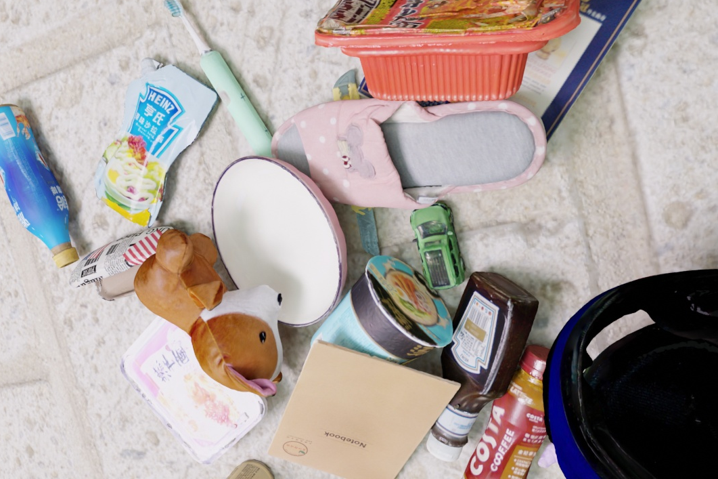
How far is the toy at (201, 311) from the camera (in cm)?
67.2
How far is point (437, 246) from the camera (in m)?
0.613
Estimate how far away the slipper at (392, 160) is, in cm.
58.8
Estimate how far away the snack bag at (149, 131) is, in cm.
74.1
